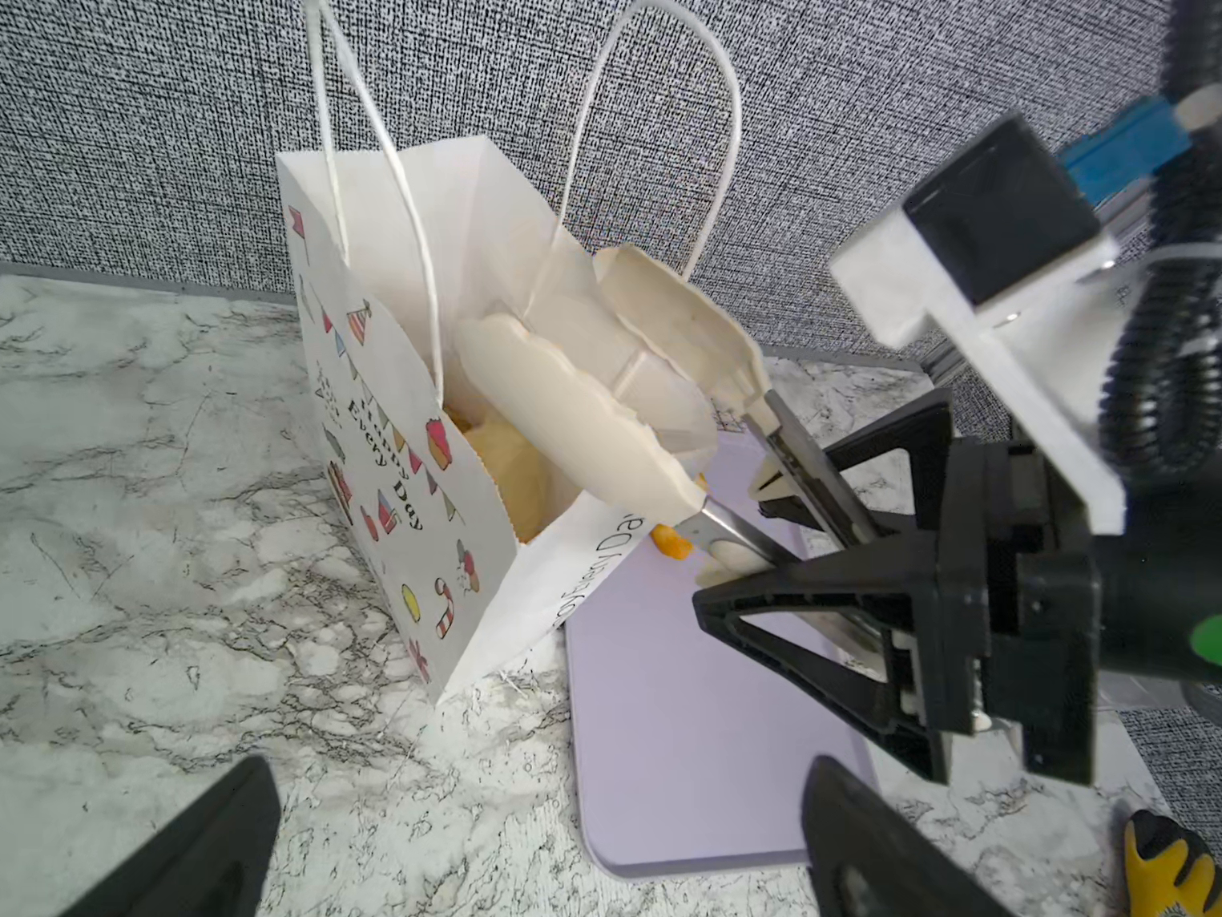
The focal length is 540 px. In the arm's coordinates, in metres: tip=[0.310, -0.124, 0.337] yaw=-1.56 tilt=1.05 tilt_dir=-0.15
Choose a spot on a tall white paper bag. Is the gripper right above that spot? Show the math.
Tall white paper bag: pixel (408, 453)
Going straight down, the gripper lands at: (400, 830)
Error right in the picture ≈ -0.027 m
Error up in the picture ≈ 0.134 m
Picture right, in the arm's axes = (cos(yaw), sin(yaw)) = (cos(-1.56), sin(-1.56)) = (0.011, -1.000)
Picture up, in the arm's axes = (-sin(yaw), cos(yaw)) = (1.000, 0.011)
Move = error right × picture right + error up × picture up = -0.027 × (0.011, -1.000) + 0.134 × (1.000, 0.011) = (0.134, 0.028) m
Target = tip + move = (0.310, -0.124) + (0.134, 0.028) = (0.444, -0.096) m
Length of the move = √(0.134² + 0.028²) = 0.137 m
Lined up (within 0.02 m)? 0.137 ≥ 0.02, so no
